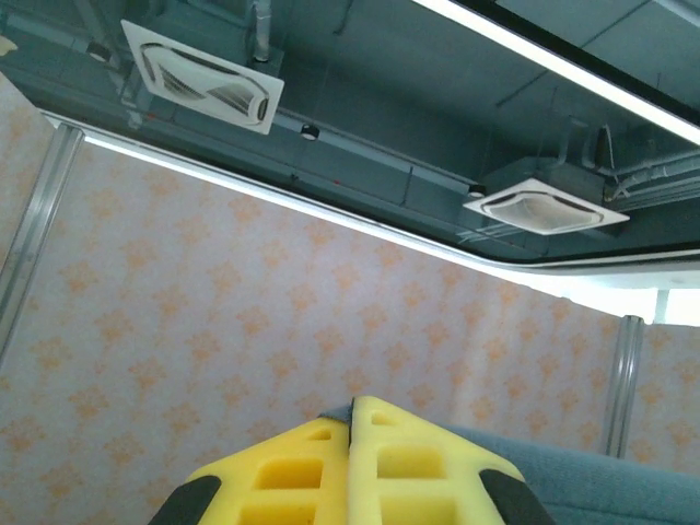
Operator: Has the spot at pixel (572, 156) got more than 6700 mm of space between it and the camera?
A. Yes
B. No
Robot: B
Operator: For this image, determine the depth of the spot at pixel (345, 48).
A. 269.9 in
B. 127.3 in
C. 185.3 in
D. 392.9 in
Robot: B
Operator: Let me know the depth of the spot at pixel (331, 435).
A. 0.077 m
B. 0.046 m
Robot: A
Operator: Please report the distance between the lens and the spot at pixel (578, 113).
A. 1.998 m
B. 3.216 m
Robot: B
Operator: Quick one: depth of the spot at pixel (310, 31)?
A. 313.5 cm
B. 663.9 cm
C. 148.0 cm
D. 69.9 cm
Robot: A
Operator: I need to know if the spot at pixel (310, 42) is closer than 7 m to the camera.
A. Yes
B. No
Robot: A
